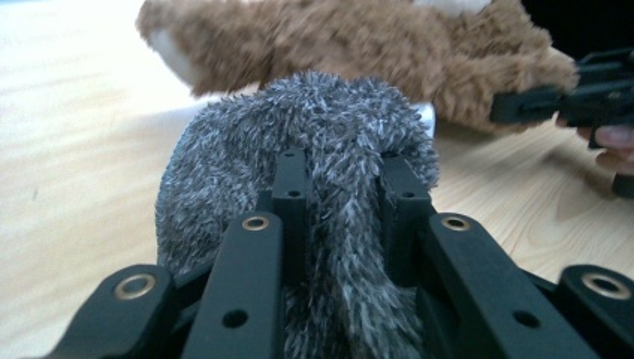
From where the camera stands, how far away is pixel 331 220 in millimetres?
89

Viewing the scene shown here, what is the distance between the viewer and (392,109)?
0.12 metres

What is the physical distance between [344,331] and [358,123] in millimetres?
62

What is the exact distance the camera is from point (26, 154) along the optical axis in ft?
0.78

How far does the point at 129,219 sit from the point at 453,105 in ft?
0.83

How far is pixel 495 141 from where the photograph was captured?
318mm

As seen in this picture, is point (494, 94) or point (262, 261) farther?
point (494, 94)

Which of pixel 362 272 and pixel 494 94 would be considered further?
pixel 494 94

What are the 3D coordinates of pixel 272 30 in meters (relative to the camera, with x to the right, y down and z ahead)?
(-0.031, -0.106, 0.229)

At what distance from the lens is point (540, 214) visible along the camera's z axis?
10.42 inches

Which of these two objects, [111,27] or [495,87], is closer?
[495,87]

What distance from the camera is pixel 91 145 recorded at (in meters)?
0.25

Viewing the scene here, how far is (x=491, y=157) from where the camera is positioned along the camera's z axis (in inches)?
11.85

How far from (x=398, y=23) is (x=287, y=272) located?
0.21m

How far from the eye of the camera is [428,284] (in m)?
0.07

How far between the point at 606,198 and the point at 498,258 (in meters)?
0.31

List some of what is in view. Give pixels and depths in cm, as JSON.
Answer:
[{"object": "grey fur", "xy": [329, 186], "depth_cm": 9.3}]

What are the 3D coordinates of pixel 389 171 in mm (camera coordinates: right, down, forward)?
(21, -2, 94)
